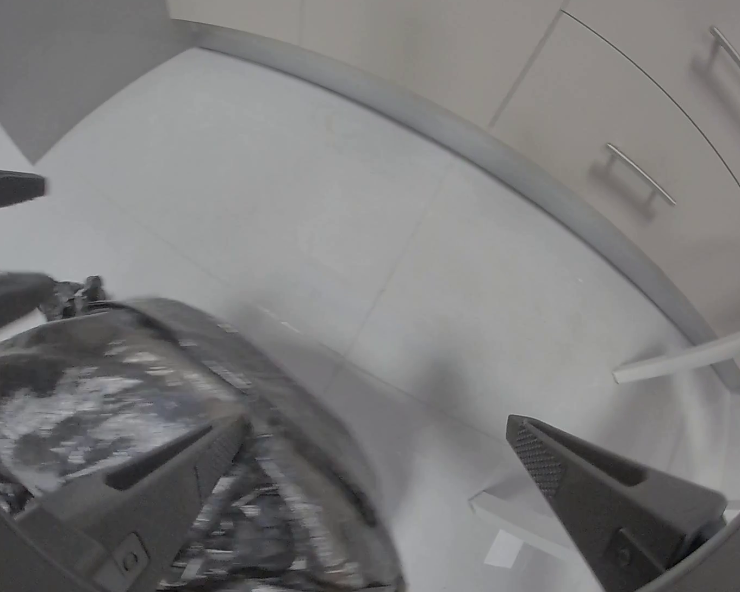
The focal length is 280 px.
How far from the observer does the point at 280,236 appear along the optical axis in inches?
15.35

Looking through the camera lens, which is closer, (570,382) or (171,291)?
(171,291)

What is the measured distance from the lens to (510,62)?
0.291 metres

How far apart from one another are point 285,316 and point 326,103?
457 mm

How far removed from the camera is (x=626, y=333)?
18.34 inches

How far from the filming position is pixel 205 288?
1.128ft

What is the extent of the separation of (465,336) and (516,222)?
0.265m

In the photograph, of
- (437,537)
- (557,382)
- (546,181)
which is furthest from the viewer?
(546,181)

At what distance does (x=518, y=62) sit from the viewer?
28.5cm

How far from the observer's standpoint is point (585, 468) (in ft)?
0.181

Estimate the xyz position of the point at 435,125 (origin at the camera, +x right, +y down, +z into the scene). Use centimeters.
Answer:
(13.1, -33.5, 49.0)

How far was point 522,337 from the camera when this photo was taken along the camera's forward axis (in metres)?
0.412

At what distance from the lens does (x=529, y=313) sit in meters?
0.429

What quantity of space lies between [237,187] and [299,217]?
0.118m

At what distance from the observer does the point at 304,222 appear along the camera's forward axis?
1.327 ft

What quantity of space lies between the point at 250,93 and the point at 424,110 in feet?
1.204

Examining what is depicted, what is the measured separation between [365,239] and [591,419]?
49.1cm

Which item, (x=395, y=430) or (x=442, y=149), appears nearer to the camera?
(x=395, y=430)

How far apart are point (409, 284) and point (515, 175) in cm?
33.3

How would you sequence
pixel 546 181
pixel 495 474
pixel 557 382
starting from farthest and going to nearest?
1. pixel 546 181
2. pixel 557 382
3. pixel 495 474

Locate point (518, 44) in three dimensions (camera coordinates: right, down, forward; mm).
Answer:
(201, -334, 264)

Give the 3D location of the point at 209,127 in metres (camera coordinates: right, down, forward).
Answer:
(-0.307, -0.316, 0.435)
